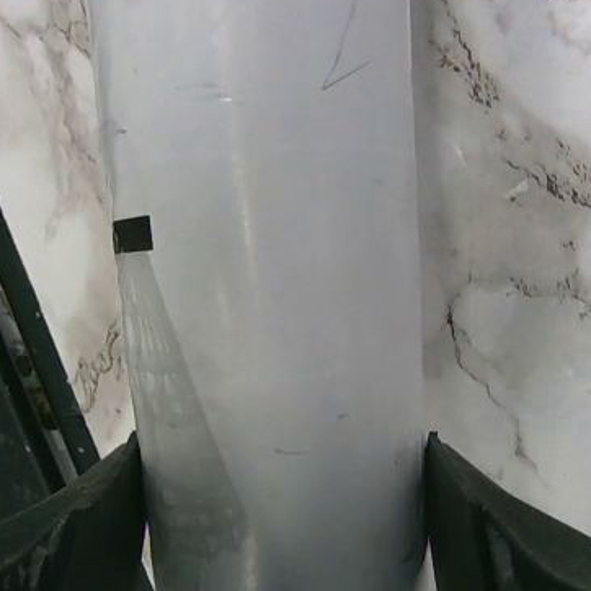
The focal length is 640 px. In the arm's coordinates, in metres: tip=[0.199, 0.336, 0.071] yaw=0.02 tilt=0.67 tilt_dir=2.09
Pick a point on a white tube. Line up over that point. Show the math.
White tube: pixel (257, 92)
Where the gripper would land: (288, 457)
Offset right in the picture: about 0.006 m (measured parallel to the ground, though from here the point appears left of the landing spot)
Offset up in the picture: about 0.075 m
Picture right, in the arm's axes = (cos(yaw), sin(yaw)) = (cos(0.02), sin(0.02)) = (1.000, 0.020)
Picture up, in the arm's axes = (-sin(yaw), cos(yaw)) = (-0.020, 1.000)
Move = offset right * picture right + offset up * picture up = 0.006 * (1.000, 0.020) + 0.075 * (-0.020, 1.000) = (0.005, 0.075) m
Target = tip + move = (0.199, 0.336) + (0.005, 0.075) = (0.204, 0.411) m
Length of the move = sqrt(0.005^2 + 0.075^2) = 0.075 m
Lined up already (within 0.02 m)? 0.075 >= 0.02, so no
